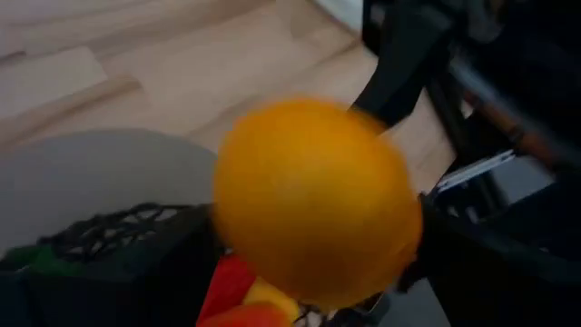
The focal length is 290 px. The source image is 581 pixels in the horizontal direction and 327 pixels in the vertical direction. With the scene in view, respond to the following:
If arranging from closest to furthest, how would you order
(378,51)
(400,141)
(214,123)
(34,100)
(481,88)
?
(481,88) → (378,51) → (34,100) → (214,123) → (400,141)

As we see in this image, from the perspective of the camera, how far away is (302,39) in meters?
0.483

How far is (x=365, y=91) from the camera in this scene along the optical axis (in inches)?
5.20

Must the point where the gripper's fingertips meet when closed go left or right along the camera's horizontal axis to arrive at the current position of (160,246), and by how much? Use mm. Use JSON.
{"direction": "left", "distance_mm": 41}

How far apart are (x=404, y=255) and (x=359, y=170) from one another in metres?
0.032

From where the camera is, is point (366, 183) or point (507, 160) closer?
point (366, 183)

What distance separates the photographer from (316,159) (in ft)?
0.242

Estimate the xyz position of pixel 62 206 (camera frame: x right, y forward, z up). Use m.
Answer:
(-0.230, 0.290, -0.040)

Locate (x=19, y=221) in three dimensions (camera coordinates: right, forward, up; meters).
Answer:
(-0.255, 0.272, -0.051)

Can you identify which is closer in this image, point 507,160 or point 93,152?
point 93,152

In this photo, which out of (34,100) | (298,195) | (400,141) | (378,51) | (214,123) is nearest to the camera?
(298,195)

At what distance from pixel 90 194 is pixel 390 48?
12.54 inches

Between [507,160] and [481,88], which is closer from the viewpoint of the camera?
[481,88]

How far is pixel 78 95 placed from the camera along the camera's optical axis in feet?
1.014

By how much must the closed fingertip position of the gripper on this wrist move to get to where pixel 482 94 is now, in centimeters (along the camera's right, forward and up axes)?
(7.4, 1.9, 5.1)

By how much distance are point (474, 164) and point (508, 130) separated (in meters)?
0.579

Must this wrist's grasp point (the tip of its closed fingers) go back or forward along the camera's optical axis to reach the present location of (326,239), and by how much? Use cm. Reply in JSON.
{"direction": "back", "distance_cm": 3.4}

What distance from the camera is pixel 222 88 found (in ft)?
1.304

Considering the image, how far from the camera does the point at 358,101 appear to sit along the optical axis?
0.434 feet

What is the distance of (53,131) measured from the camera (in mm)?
294

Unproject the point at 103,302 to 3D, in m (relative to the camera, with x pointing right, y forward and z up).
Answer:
(-0.032, 0.049, -0.023)

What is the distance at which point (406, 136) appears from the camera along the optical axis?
59.7cm

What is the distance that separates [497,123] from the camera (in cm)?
12.7

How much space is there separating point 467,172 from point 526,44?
23.03 inches

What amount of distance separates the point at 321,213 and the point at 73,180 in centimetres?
32.1

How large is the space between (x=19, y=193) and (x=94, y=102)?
0.112 metres

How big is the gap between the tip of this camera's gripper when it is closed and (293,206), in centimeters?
3.8
